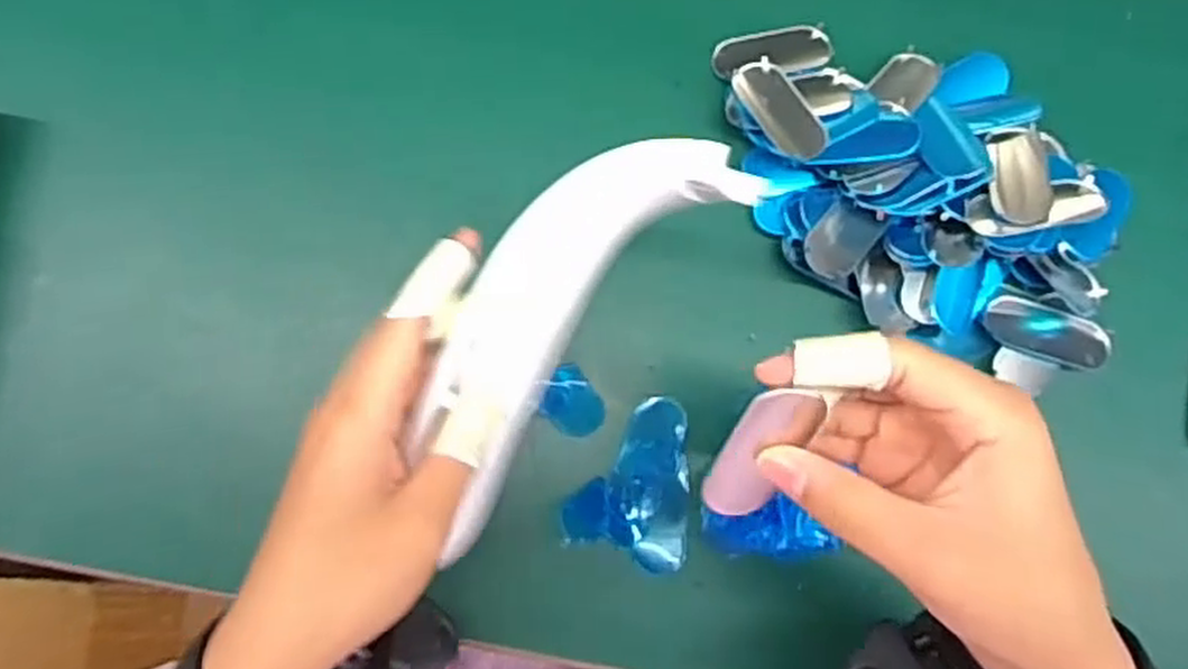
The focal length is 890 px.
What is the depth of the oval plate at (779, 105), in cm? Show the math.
Edge pixels: (746, 64), (813, 158)
Physical span ~ 5.4 cm
Apparent span = sqrt((813 - 746)**2 + (158 - 64)**2) = 115 px
Distance = focal length * physical span / apparent span = 890 * 5.4 / 115 = 41.8 cm
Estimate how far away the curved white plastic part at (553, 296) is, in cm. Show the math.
Edge pixels: (763, 178), (441, 567)
Physical span ~ 18.7 cm
Apparent span = sqrt((763 - 441)**2 + (567 - 178)**2) = 505 px
Distance = focal length * physical span / apparent span = 890 * 18.7 / 505 = 33.0 cm
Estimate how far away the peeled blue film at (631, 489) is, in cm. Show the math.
Edge pixels: (651, 397), (651, 573)
Physical span ~ 7.9 cm
Apparent span = 573 - 397 = 176 px
Distance = focal length * physical span / apparent span = 890 * 7.9 / 176 = 39.9 cm
